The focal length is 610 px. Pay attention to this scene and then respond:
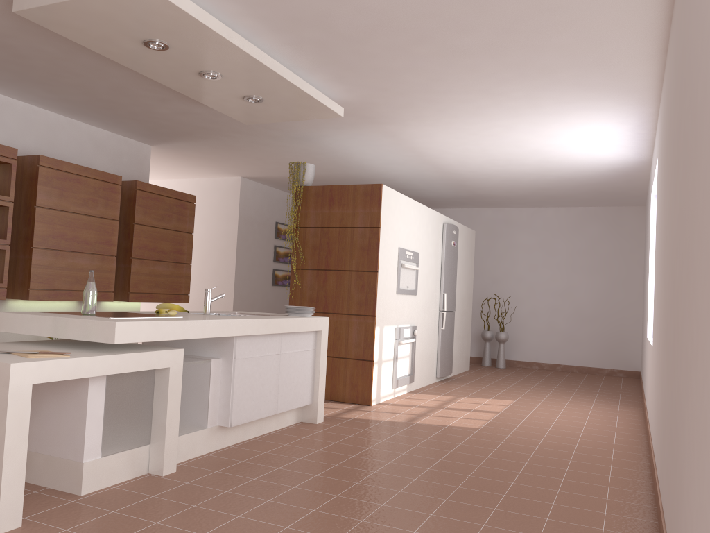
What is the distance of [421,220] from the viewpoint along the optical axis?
666 centimetres

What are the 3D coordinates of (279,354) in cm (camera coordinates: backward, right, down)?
(-416, -51, 60)

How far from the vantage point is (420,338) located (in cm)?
673

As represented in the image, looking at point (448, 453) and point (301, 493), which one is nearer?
point (301, 493)

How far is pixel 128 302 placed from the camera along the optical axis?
651cm

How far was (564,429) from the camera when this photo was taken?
16.1ft

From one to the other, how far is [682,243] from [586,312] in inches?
297

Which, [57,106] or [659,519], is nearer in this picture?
[659,519]

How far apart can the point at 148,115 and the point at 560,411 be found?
4656 millimetres

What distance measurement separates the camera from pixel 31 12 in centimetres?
321

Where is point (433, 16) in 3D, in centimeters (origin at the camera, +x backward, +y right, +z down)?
(-332, 42, -135)

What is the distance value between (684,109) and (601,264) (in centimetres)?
745

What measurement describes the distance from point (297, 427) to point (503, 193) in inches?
208

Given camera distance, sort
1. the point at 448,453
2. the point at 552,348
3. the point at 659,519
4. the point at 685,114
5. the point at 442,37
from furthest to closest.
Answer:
the point at 552,348
the point at 448,453
the point at 442,37
the point at 659,519
the point at 685,114

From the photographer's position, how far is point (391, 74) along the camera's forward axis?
166 inches

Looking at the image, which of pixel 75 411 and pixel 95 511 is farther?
pixel 75 411

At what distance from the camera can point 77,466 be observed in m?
2.82

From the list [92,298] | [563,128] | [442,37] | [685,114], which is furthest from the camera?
[563,128]

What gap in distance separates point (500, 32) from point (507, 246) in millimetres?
6552

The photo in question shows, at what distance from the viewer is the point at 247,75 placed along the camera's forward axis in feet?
13.1

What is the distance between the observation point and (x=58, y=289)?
527cm

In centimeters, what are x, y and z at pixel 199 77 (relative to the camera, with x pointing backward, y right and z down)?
(-406, -103, -125)

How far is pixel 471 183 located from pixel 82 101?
15.4 feet
